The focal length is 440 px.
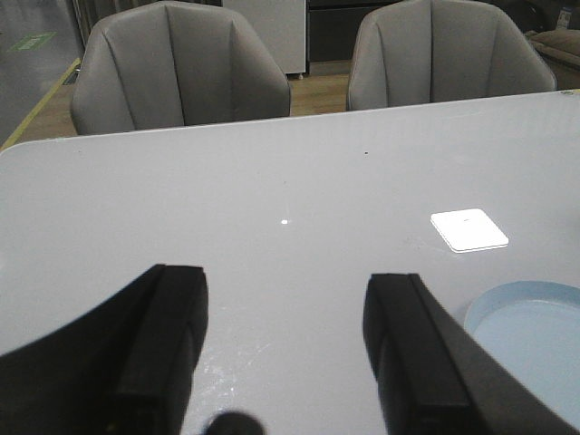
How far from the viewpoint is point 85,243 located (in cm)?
57.0

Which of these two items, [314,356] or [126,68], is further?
[126,68]

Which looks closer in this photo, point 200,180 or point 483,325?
point 483,325

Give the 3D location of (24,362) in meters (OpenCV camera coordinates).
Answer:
(-0.043, 0.026, 0.071)

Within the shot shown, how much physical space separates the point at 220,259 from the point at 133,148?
0.362m

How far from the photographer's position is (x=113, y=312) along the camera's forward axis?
0.289ft

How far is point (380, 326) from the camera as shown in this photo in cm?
9.8

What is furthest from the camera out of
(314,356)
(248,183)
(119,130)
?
(119,130)

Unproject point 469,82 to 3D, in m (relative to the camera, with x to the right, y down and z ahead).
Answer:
(0.433, -0.279, 1.083)

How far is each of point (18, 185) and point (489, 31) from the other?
1024mm

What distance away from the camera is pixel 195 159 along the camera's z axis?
2.479 ft

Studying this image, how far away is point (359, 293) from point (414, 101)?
0.748 m

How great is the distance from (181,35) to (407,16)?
540mm

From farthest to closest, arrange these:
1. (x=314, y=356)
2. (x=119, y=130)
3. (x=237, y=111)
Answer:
1. (x=237, y=111)
2. (x=119, y=130)
3. (x=314, y=356)

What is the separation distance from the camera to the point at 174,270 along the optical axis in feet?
0.360

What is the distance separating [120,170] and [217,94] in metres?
0.444

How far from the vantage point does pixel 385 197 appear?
0.640m

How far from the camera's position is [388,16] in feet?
3.456

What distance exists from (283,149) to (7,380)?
0.719 metres

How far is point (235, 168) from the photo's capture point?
725 mm

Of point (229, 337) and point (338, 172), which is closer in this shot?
point (229, 337)

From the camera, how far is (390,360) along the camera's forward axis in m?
0.089

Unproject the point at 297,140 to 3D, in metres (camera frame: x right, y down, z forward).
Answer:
(0.012, -0.104, 0.802)
